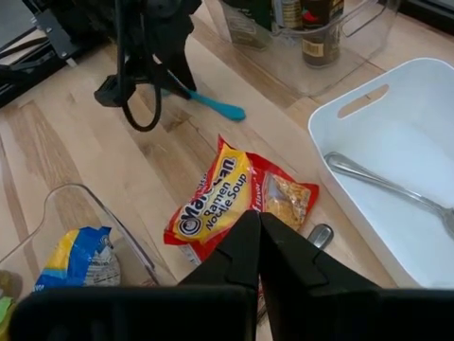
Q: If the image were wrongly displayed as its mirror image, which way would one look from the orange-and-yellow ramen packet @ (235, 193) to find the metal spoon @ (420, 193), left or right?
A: left
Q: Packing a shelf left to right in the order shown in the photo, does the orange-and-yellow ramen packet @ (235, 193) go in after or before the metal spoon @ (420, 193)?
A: before
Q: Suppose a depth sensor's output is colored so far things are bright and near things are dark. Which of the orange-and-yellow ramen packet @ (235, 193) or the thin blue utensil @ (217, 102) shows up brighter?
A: the thin blue utensil
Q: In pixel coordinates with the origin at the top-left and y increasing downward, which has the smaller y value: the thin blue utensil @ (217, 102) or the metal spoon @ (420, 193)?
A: the thin blue utensil
